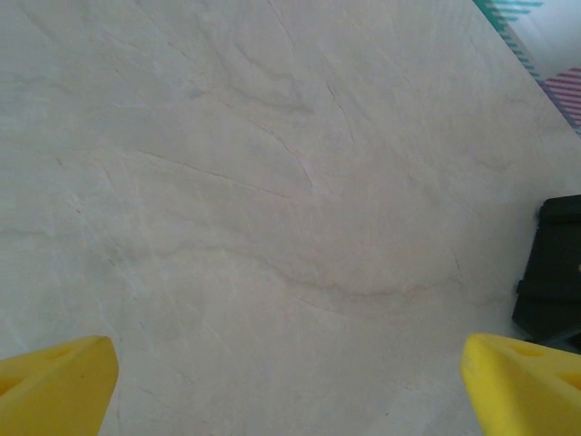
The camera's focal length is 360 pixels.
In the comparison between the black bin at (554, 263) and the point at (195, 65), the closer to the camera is the point at (195, 65).
